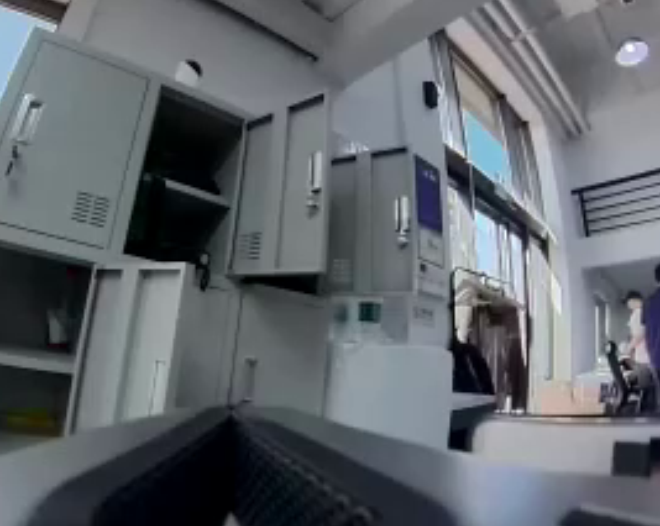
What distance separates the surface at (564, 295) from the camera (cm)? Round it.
505 centimetres
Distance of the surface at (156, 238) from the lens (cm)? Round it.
77 centimetres
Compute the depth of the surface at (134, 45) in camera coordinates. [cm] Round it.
110 centimetres
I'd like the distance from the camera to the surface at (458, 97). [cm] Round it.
368 centimetres
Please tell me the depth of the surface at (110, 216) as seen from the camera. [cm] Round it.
63 centimetres
